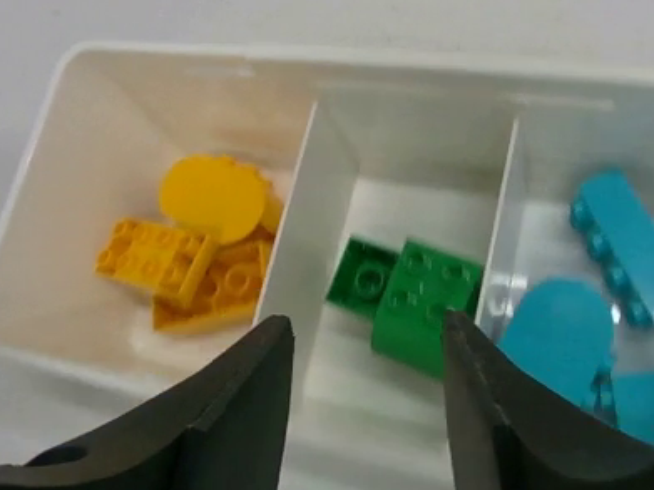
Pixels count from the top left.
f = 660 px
- In a left-right mirrored copy of the photo, which side of the green brick @ (432, 283) is the yellow lego @ (158, 258) on, right or left?
= right
- Is a leftward move in the image the correct choice for getting from the yellow lego @ (158, 258) to the green brick @ (432, 283)?
= no
